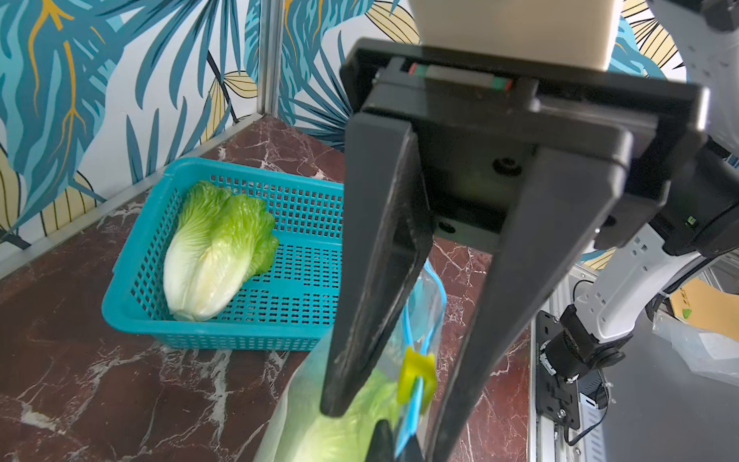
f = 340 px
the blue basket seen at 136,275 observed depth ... 388mm
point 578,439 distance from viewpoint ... 484mm
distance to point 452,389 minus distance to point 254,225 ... -414mm
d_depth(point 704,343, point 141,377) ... 264mm
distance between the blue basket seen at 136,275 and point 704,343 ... 1038mm
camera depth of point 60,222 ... 525mm
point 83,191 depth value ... 542mm
